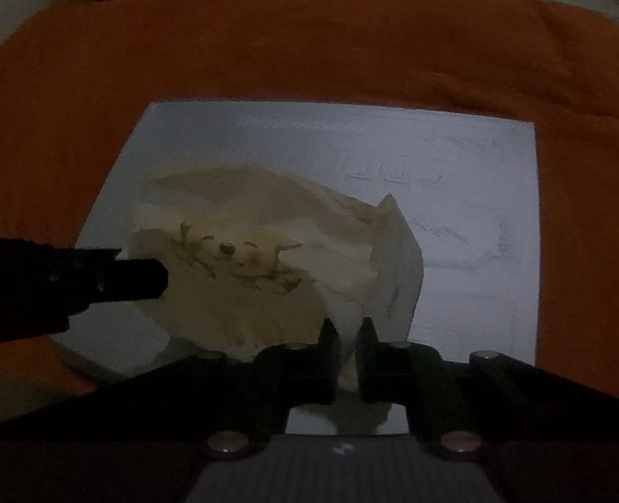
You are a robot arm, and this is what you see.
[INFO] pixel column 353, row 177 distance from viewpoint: 10.5 inches
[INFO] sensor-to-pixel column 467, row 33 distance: 13.2 inches
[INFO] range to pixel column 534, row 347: 7.6 inches
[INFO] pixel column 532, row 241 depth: 8.6 inches
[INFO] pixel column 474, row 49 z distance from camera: 12.8 inches
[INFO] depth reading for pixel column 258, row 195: 6.0 inches
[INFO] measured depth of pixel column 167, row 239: 5.9 inches
